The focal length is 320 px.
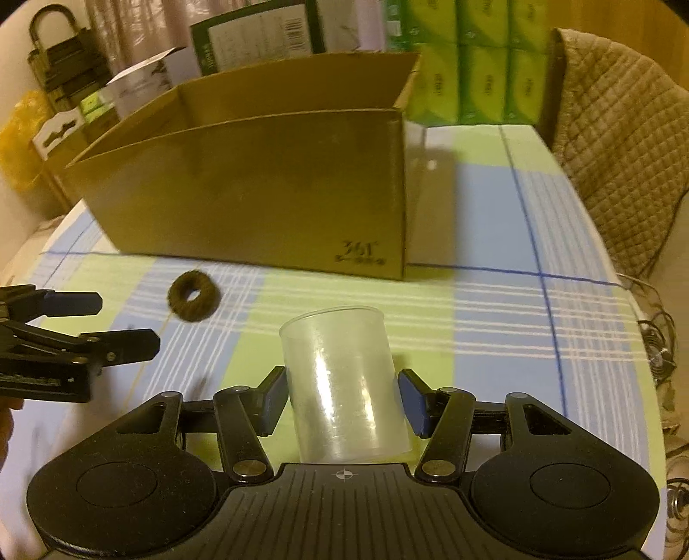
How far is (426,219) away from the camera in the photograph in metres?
0.281

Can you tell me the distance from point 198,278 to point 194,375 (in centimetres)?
8.5

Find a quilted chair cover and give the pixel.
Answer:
(624, 142)

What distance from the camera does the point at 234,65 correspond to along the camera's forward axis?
0.366 m

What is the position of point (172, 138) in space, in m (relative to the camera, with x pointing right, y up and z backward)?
(-0.113, 0.106, -0.173)

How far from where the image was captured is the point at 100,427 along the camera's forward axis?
0.594 feet

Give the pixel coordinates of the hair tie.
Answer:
(193, 300)

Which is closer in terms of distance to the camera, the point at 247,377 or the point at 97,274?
the point at 247,377

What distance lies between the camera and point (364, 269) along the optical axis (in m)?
0.238

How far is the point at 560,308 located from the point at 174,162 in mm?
301

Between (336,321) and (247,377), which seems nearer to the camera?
(336,321)

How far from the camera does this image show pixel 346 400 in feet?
0.400

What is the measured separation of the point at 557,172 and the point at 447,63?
0.676 feet

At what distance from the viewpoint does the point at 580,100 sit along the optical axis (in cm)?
37.4

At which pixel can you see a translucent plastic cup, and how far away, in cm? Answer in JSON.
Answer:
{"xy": [344, 387], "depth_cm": 12.4}

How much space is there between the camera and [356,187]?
181 millimetres

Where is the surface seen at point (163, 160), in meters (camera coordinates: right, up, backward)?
(-0.130, 0.099, -0.191)

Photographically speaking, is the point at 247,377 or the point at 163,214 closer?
the point at 247,377

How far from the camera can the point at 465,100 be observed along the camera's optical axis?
381 millimetres

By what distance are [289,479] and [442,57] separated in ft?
1.553

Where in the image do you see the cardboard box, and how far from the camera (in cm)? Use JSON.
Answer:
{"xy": [258, 194], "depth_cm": 20.1}
